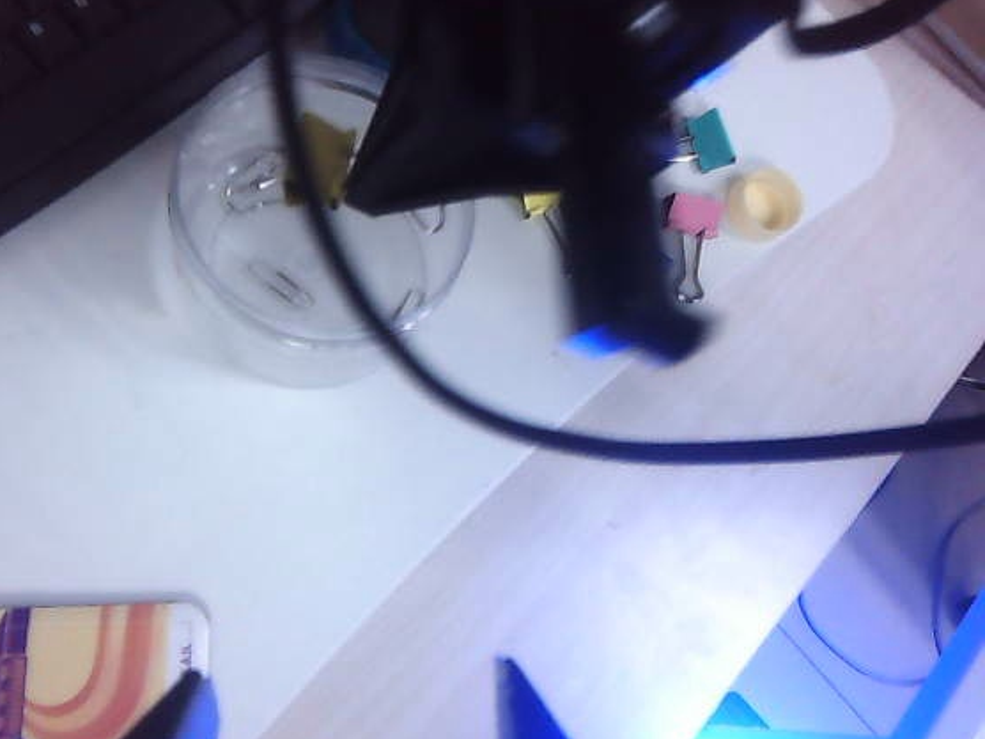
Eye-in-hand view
Query: How far past the fingertips, in the pointing direction, is the pink clip (meters)?
Result: 0.294 m
Query: Is the pink clip left or right of the gripper, and by how much (meters)?
Result: right by 0.126 m
